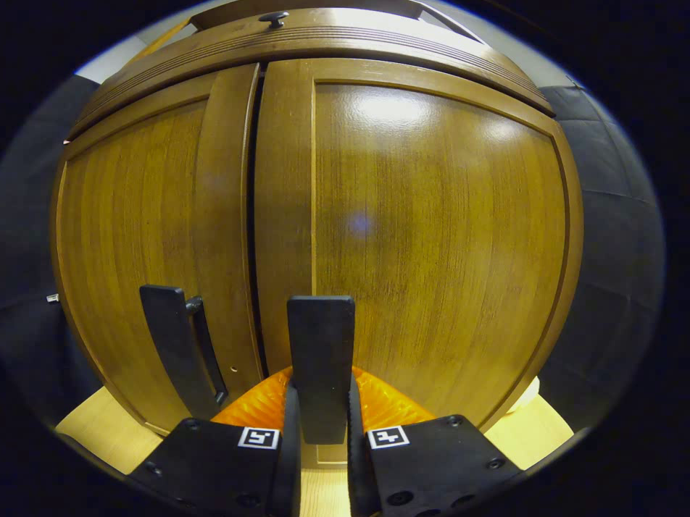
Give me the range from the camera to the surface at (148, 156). About 10.4 centimeters.
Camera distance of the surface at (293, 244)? The camera is 11.4 centimeters from the surface at (293, 244).
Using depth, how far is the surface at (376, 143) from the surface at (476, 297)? Roughly 12.6 centimeters in a straight line.
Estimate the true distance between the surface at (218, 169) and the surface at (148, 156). Close to 7.2 centimeters.
